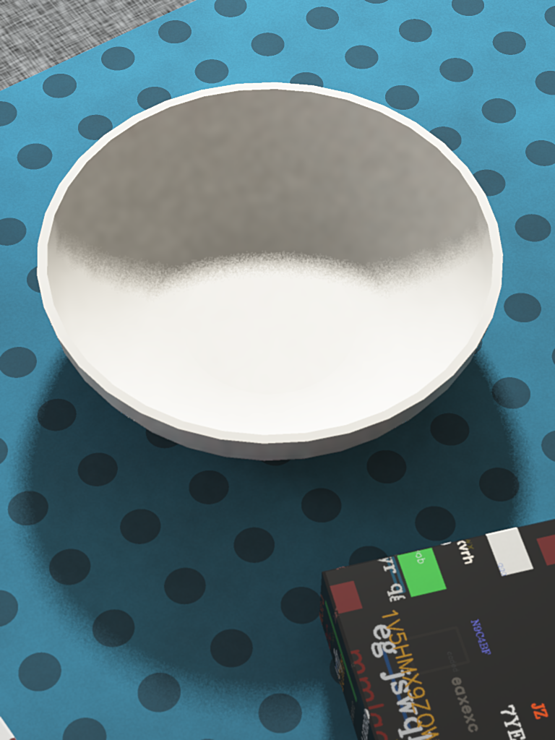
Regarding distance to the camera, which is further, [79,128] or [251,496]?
[79,128]

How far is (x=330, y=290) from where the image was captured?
0.605m

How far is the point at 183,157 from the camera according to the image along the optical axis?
61.3cm

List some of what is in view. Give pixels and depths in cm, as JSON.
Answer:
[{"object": "bowl", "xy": [269, 269], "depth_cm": 61.0}]

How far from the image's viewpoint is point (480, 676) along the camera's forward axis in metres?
0.496

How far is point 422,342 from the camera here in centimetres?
58.4

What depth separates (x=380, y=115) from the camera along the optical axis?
0.602 meters

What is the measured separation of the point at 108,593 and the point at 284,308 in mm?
117

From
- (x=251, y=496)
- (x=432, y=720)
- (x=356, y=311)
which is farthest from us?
(x=356, y=311)

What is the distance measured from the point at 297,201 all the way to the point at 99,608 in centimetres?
16.3

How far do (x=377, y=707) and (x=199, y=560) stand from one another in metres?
0.084

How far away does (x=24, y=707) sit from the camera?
520mm

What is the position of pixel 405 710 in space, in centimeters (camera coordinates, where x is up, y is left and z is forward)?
(-9.1, -3.5, 49.0)

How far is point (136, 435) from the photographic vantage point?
0.575m

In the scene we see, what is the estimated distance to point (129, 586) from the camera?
543mm

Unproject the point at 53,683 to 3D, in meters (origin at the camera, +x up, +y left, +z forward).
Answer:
(-0.090, 0.064, 0.525)

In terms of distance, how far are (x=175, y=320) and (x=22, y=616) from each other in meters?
0.115

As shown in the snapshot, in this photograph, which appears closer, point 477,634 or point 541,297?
point 477,634
